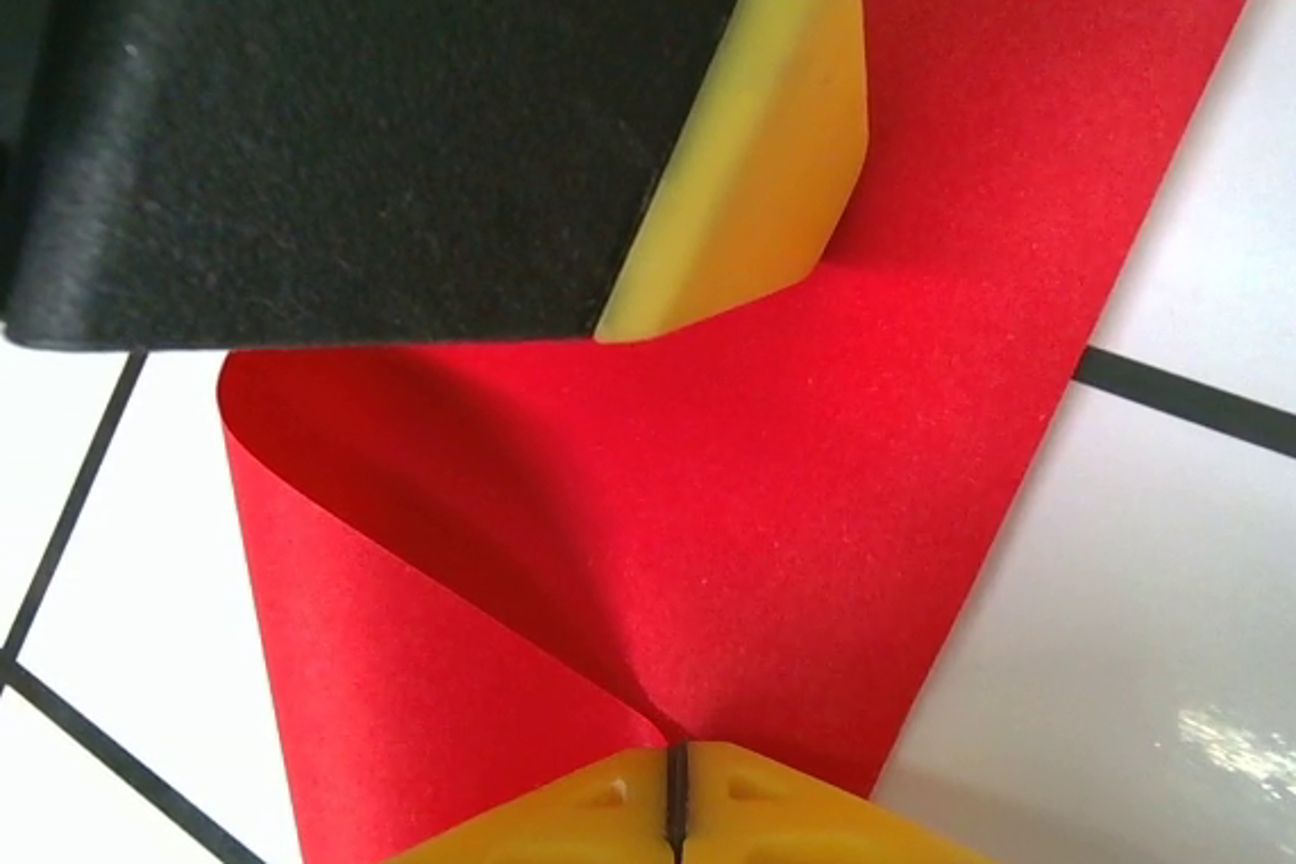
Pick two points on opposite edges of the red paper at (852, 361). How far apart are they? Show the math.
Real size: about 12.5 cm
Edges: (286, 758), (1182, 130)
Size in the image = sqrt((1182 - 286)^2 + (758 - 130)^2) = 1094 px
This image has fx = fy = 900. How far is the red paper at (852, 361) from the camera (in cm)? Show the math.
Distance from the camera = focal length * real size / size in the image = 900 * 12.5 / 1094 = 10.3 cm
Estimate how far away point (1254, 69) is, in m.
0.090
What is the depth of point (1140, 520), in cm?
8.9
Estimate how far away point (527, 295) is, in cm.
6.2
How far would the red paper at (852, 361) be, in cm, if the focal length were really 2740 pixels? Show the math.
Distance from the camera = focal length * real size / size in the image = 2740 * 12.5 / 1094 = 31.3 cm
